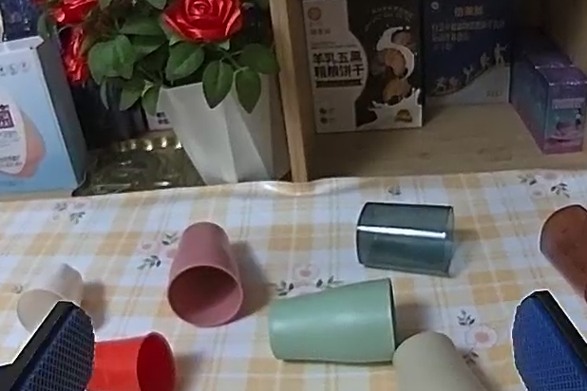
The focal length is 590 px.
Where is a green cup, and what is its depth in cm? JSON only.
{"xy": [336, 324], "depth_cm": 45.8}
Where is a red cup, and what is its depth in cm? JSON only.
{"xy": [136, 371], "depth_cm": 42.6}
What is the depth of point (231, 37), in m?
0.627
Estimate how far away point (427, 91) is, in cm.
95.7
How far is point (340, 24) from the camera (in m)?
0.840
